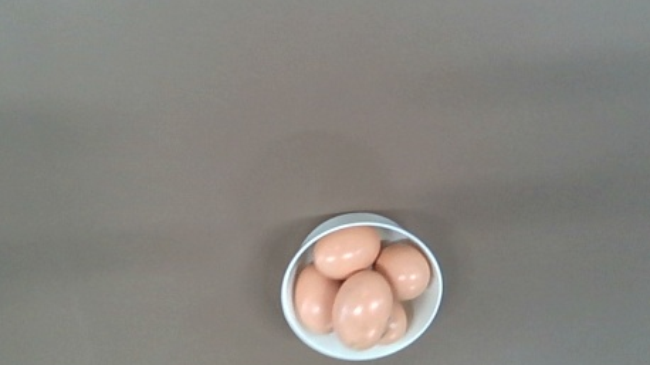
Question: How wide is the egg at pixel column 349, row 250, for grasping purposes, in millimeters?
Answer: About 33 millimeters.

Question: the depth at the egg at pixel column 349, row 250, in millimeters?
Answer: About 390 millimeters.

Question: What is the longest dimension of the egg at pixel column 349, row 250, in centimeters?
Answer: About 5.2 centimeters.

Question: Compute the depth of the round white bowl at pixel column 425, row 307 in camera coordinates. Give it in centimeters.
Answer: About 41.7 centimeters.

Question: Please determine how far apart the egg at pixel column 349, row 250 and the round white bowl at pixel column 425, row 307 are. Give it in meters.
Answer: About 0.079 meters.

